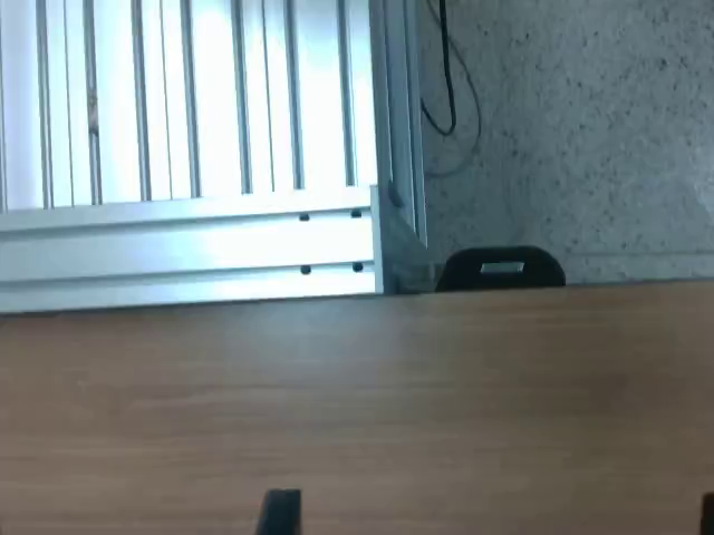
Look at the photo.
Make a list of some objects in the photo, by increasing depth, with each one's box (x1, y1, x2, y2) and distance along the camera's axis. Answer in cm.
- silver aluminum frame platform: [0, 0, 427, 313]; 39.6 cm
- black plastic chair: [436, 246, 566, 293]; 71.5 cm
- black cable: [425, 0, 483, 178]; 114.6 cm
- black cable: [422, 0, 457, 137]; 115.5 cm

